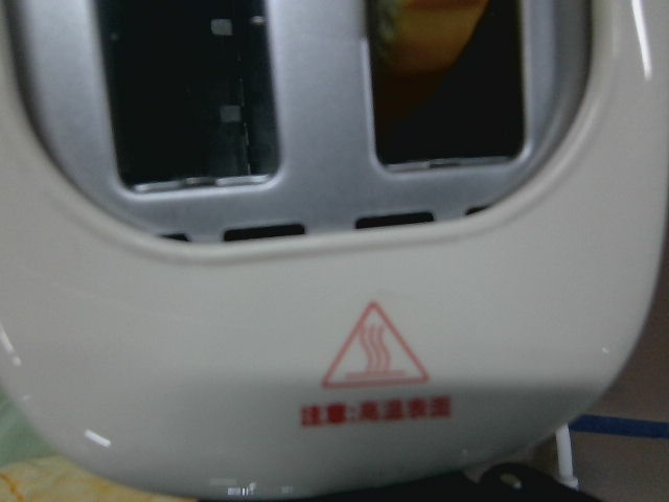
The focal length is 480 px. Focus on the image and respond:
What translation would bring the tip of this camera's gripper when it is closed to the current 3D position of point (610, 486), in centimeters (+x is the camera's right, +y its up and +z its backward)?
(14.1, -7.4, -11.0)

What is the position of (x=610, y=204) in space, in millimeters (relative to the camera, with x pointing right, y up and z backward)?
(46, 7, -82)

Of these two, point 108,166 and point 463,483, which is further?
point 463,483

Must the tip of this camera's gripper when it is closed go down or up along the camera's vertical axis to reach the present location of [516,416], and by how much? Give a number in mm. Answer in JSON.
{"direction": "up", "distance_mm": 30}

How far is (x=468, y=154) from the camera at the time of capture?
0.090 m

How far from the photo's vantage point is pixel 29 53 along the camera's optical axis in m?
0.073

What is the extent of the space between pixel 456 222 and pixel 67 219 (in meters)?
0.062

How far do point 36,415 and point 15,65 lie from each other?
56mm

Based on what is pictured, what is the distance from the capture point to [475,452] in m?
0.087

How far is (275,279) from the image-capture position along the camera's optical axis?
3.07 inches

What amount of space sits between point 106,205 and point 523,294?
7.0 cm

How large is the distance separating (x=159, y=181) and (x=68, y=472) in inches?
7.37

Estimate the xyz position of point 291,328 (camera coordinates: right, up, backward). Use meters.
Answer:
(-0.008, -0.013, -0.079)

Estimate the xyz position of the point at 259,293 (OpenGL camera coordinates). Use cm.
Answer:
(-1.3, -0.7, -7.8)

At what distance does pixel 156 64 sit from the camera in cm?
8.9

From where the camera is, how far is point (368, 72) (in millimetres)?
80

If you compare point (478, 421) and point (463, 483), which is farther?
point (463, 483)

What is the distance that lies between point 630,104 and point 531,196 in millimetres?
23

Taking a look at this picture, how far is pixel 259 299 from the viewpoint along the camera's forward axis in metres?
0.078

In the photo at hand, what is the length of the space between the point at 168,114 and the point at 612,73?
7.8 cm

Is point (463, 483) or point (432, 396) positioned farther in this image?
point (463, 483)

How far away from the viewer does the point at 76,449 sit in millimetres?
81

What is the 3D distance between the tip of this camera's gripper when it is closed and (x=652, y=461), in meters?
0.208

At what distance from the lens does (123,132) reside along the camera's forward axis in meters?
0.080

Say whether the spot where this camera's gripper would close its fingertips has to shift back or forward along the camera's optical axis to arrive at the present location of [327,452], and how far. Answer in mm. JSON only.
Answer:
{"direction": "back", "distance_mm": 77}
